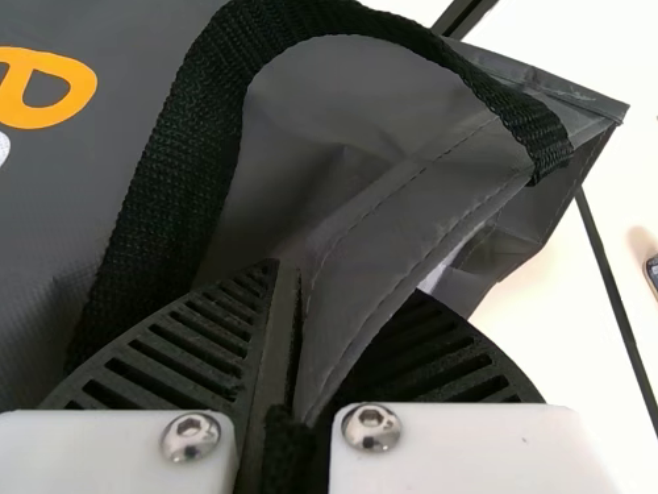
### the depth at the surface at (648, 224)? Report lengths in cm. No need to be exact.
It's 57 cm away.

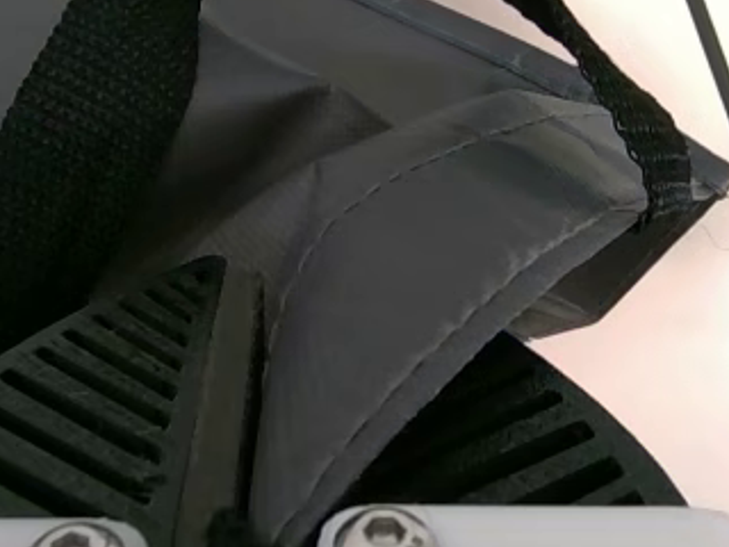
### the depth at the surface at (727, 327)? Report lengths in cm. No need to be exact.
It's 49 cm away.

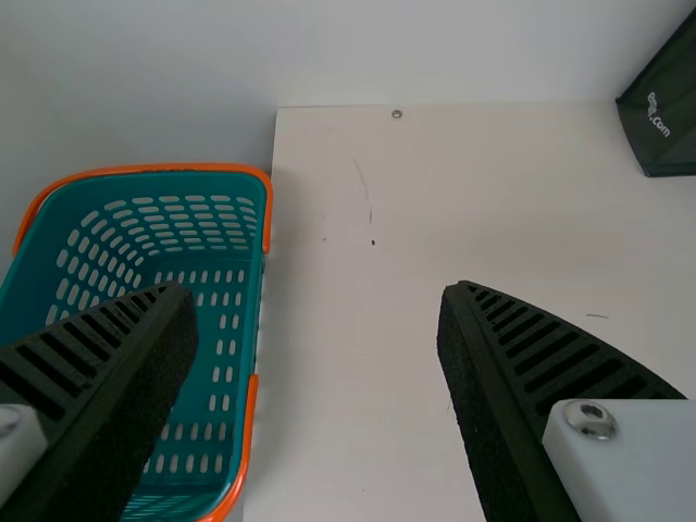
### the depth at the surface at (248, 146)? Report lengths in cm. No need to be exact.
It's 69 cm away.

